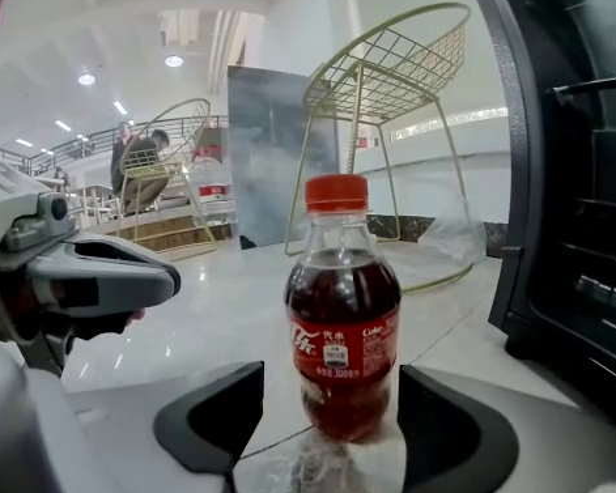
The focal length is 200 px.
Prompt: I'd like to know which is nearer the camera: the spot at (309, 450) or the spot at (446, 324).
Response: the spot at (309, 450)

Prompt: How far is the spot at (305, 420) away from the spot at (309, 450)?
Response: 0.024 metres

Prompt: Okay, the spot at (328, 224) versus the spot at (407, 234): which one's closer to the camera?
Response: the spot at (328, 224)

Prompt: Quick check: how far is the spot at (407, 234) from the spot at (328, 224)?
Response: 0.713 metres

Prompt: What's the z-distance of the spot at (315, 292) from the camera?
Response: 0.078 metres

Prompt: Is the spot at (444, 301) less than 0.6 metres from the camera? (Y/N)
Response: Y

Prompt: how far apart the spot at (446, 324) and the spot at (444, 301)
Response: 0.067 metres

